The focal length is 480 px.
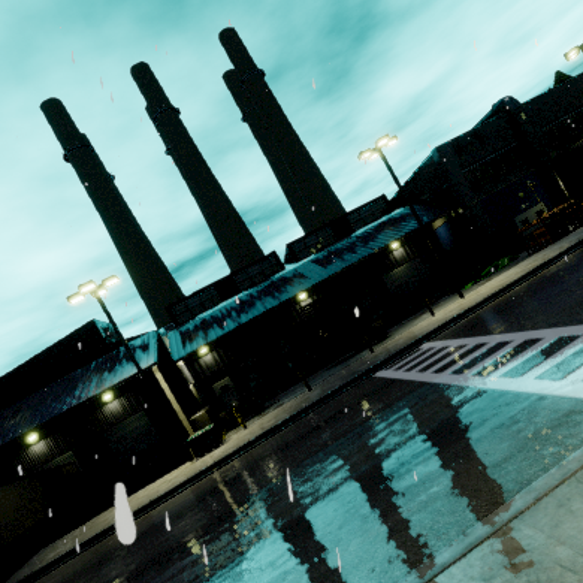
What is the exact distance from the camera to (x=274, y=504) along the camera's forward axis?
422 inches

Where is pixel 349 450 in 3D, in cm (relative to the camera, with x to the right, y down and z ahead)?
(147, 395, 1142)

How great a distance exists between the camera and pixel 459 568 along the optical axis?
4.43m

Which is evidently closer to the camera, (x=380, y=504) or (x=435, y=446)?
(x=380, y=504)

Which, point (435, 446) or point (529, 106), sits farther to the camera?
point (529, 106)

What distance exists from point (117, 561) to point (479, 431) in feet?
37.6

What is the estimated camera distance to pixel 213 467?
19396mm

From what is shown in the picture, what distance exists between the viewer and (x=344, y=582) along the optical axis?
593cm

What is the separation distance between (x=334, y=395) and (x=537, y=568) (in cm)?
1650

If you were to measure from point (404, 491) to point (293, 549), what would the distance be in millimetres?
2107

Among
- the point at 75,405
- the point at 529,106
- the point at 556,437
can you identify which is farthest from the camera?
the point at 529,106

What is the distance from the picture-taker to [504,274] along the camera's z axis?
86.6 feet

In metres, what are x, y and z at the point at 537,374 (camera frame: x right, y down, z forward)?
(4.99, 1.70, 9.06)

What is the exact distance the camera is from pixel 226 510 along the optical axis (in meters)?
12.5

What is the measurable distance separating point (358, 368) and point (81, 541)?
13281 millimetres

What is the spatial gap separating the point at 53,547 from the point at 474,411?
21.1m

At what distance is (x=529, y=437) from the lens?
675 cm

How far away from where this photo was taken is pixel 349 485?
918cm

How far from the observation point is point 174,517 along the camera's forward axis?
1521 centimetres

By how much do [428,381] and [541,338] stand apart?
3.51 m

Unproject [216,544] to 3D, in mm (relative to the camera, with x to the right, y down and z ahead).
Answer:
(-1573, 5546, 10323)

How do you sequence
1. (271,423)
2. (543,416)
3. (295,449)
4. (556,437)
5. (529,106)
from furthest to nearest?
1. (529,106)
2. (271,423)
3. (295,449)
4. (543,416)
5. (556,437)

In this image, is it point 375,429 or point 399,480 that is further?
point 375,429
